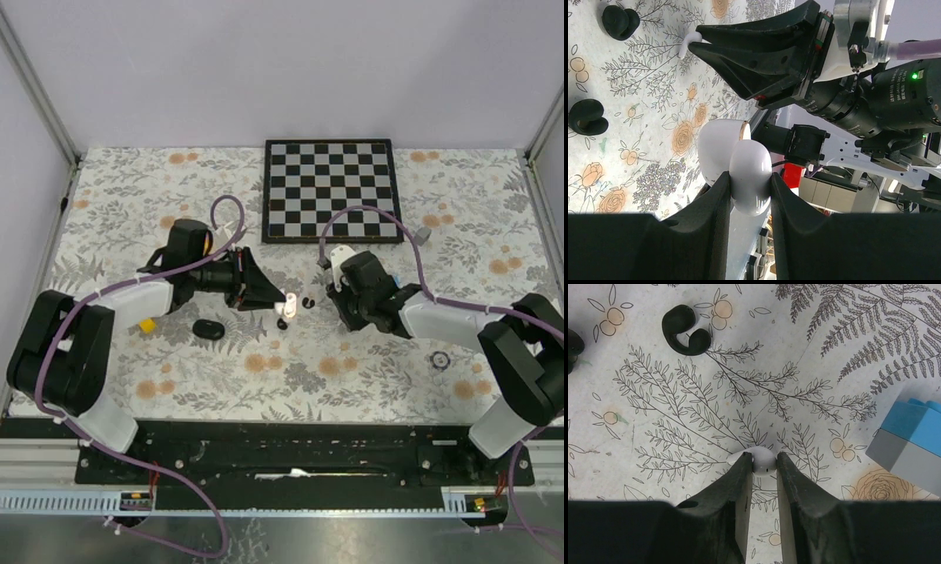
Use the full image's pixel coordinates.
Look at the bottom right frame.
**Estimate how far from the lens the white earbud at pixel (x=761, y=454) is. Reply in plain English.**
The white earbud at pixel (x=761, y=454) sits about 6 inches away.

